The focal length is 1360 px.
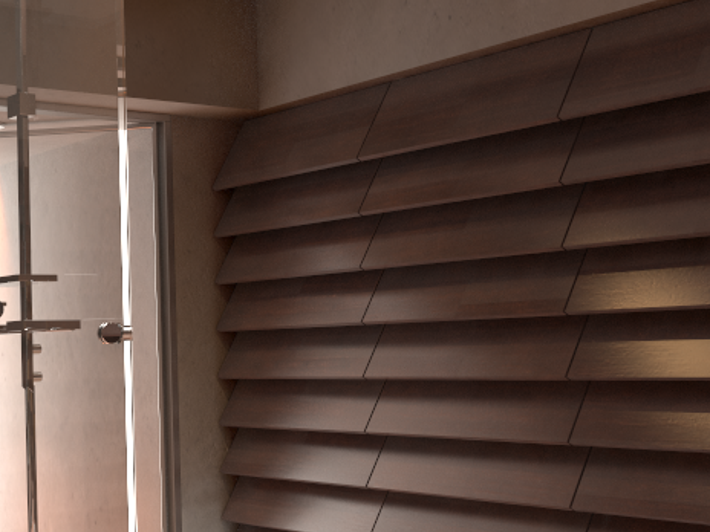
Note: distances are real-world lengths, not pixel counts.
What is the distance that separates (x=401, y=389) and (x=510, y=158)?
0.94m

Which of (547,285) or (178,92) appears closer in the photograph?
(547,285)

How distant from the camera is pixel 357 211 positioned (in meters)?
4.72

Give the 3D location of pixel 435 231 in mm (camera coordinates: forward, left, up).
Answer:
(4468, -266, 113)

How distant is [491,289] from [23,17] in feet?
6.36

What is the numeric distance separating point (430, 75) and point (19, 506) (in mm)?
2466

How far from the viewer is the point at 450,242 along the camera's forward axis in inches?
172

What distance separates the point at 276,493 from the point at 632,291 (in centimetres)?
202

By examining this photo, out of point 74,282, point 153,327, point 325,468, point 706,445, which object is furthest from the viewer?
point 153,327

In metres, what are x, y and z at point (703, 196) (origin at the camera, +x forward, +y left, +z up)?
(3.57, -0.93, 0.19)

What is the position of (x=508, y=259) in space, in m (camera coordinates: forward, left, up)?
(4.25, -0.48, 0.02)

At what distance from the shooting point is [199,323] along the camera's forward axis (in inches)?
215

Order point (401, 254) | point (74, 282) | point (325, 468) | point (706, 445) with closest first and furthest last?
point (74, 282) < point (706, 445) < point (401, 254) < point (325, 468)

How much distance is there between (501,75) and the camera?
4.30m

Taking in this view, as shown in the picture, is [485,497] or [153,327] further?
[153,327]

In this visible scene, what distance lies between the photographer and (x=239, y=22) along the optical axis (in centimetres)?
536

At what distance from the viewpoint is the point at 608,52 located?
12.9 ft

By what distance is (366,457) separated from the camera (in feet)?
15.6

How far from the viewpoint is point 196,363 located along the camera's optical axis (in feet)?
17.8

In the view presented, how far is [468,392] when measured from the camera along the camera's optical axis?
4.36 m

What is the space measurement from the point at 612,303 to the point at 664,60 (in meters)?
0.68

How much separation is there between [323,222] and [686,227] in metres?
1.81

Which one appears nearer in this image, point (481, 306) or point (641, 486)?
point (641, 486)
